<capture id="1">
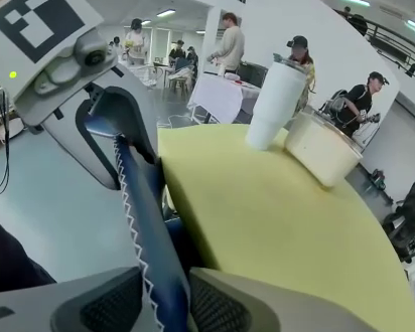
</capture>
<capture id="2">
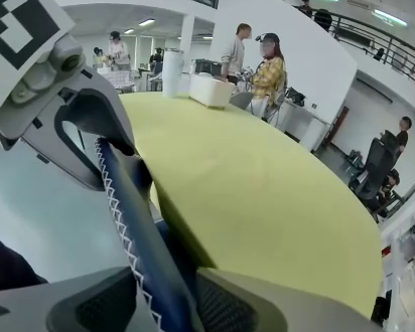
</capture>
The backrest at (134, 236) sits 94 millimetres from the camera.
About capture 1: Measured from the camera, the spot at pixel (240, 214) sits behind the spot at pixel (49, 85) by 173 millimetres.
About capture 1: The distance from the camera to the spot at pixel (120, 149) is 158 millimetres.
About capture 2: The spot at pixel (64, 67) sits 95 millimetres from the camera.
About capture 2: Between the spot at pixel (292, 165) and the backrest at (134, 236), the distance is 507 millimetres.
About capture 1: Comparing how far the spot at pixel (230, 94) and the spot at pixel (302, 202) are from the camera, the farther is the spot at pixel (230, 94).
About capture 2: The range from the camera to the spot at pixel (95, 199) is 998 millimetres.
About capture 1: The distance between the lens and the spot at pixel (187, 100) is 3326 millimetres.
